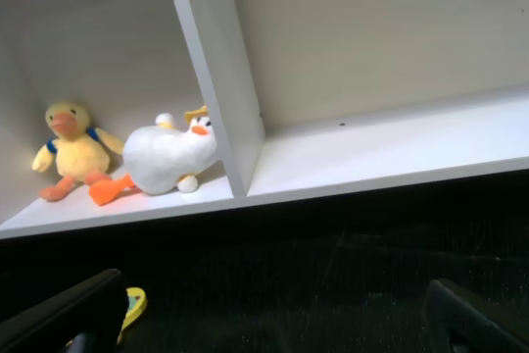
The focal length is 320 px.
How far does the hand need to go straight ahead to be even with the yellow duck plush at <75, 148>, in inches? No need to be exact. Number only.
12
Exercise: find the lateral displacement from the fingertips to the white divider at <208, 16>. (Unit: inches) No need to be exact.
left by 3
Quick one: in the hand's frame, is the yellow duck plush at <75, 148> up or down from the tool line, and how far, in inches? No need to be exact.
down by 4
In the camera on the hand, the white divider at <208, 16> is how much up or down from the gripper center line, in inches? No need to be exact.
up by 3
